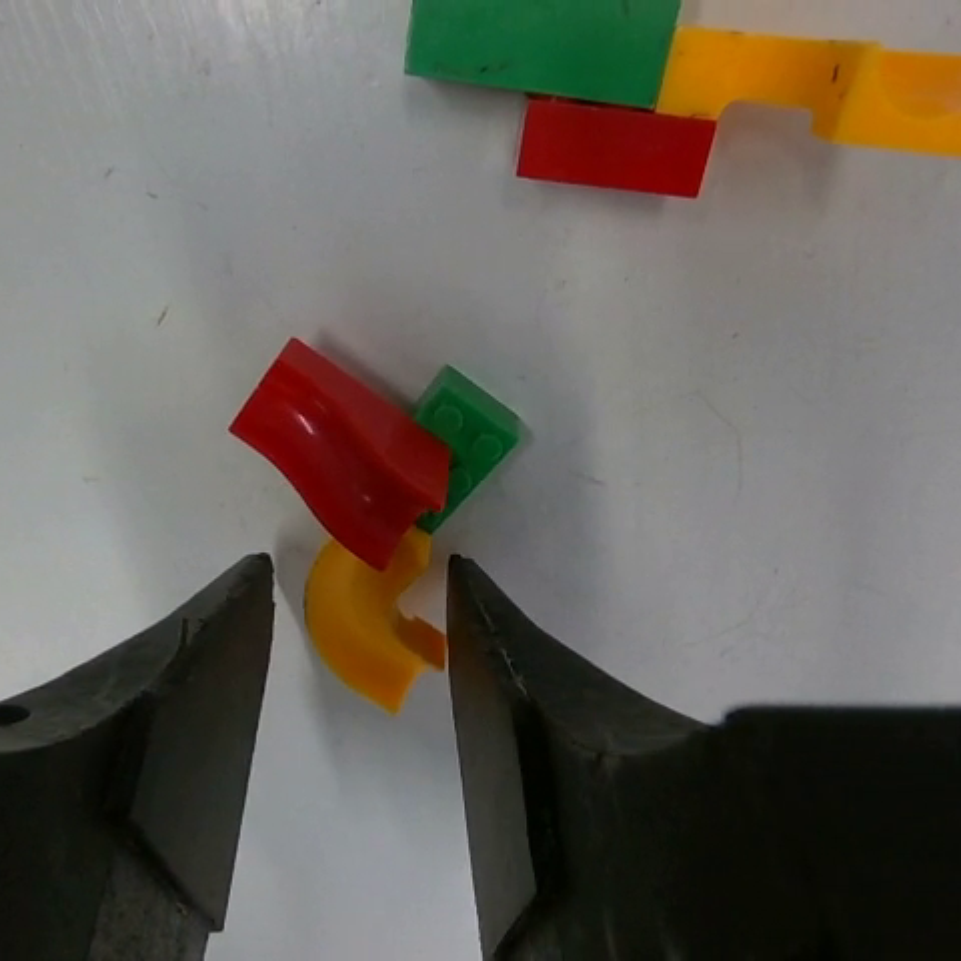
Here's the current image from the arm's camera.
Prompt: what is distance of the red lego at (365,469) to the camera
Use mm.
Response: 119 millimetres

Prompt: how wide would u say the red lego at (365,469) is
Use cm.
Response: 2.0 centimetres

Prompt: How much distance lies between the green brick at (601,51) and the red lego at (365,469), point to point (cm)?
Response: 6.3 centimetres

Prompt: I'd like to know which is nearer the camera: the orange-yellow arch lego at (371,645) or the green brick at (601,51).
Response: the green brick

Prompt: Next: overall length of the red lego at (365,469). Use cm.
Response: 3.1 centimetres

